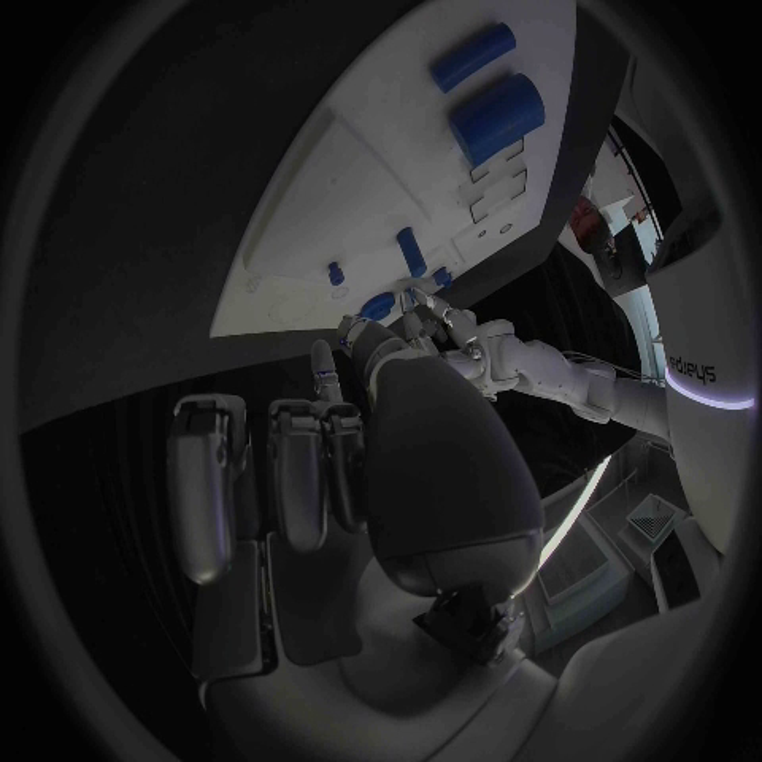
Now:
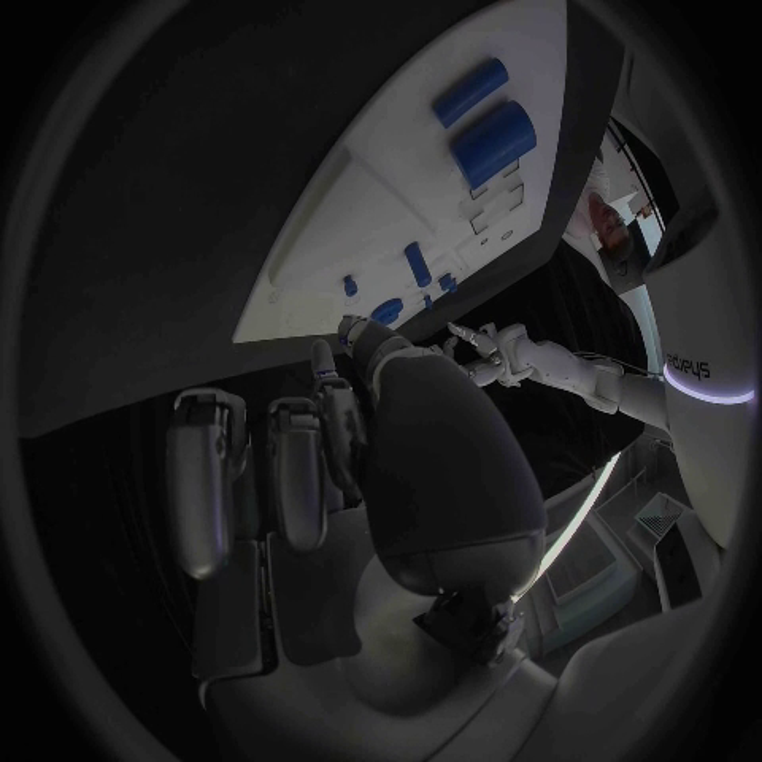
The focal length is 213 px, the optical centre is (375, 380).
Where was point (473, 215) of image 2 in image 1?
[473, 200]
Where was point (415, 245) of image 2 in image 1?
[408, 230]
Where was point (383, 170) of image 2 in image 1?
[373, 139]
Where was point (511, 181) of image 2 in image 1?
[514, 166]
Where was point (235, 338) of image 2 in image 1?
[212, 332]
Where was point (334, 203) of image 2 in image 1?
[314, 173]
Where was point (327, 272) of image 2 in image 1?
[309, 257]
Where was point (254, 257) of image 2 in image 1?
[228, 240]
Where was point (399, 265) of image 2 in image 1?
[390, 253]
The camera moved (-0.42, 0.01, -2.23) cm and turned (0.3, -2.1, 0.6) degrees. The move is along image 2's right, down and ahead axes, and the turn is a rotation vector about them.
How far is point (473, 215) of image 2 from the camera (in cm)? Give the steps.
Match in image 1: (473, 200)
Lens distortion: too large to triangulate
Depth ≈ 18.3 cm
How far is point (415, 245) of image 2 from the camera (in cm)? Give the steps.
Match in image 1: (408, 230)
Lens distortion: too large to triangulate
Depth ≈ 20.0 cm
